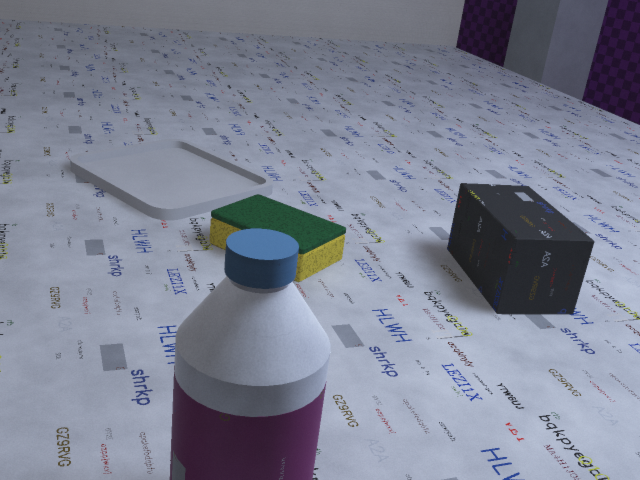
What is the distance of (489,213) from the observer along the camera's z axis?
0.61 meters

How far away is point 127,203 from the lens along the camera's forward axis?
2.335 ft

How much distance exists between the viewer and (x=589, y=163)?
1.02 m

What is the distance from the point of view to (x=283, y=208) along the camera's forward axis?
0.66 metres

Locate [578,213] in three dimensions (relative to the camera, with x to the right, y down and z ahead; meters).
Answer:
(0.291, -0.030, 0.835)

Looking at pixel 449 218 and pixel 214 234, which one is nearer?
pixel 214 234

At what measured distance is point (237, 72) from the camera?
1293 mm

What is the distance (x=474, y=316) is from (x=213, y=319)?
33.1 cm

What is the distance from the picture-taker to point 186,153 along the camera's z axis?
0.86 meters

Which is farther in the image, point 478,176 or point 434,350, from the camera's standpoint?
point 478,176

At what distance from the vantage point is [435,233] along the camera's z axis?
0.73 meters

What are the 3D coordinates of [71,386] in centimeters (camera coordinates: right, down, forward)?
(-15.1, 8.9, 44.9)

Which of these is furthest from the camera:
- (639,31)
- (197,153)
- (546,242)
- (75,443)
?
(639,31)

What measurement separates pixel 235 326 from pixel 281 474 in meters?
0.07

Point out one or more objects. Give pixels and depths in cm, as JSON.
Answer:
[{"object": "tray", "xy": [170, 177], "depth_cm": 78.2}, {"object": "bottle", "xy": [250, 371], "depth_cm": 29.4}]

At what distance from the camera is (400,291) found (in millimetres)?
612

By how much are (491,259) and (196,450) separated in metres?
0.36

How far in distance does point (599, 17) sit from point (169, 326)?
2.42 m
